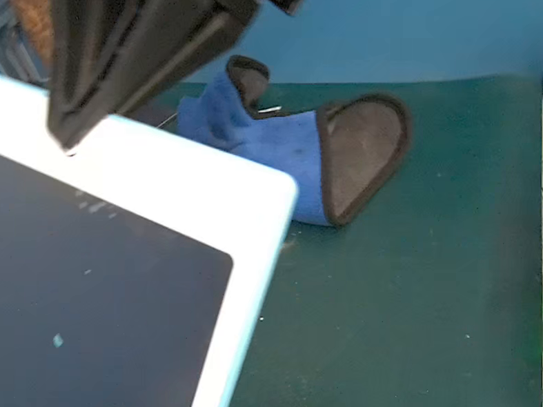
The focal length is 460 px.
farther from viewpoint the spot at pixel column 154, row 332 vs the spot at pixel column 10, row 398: the spot at pixel column 10, row 398
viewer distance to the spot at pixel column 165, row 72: 162 mm
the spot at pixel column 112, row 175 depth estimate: 168 mm
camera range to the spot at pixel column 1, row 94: 192 mm
